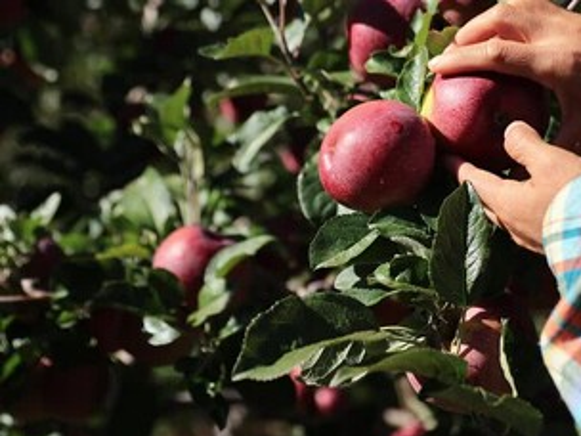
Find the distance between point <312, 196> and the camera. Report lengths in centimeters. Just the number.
139.6

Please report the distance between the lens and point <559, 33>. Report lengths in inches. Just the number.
47.2

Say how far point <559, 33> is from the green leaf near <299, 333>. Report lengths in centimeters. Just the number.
24.8

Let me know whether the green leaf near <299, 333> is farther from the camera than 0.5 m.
yes

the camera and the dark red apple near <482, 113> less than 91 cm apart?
no

